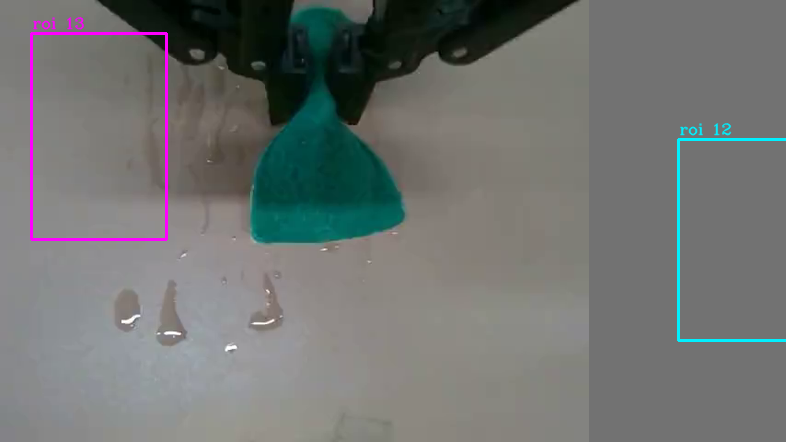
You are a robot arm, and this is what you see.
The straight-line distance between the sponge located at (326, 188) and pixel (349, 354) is 9.6cm.
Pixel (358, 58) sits 10.7cm from the camera.
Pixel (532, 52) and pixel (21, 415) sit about 33.2cm from each other.
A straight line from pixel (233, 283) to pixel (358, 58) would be 11.5cm long.
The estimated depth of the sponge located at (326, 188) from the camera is 12.7cm.
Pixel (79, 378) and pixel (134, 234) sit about 6.8cm from each other.
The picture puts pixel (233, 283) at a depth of 17.4cm.
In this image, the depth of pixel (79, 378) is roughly 15.8cm.
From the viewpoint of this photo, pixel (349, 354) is 17.9cm away.
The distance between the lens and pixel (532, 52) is 21.9cm.
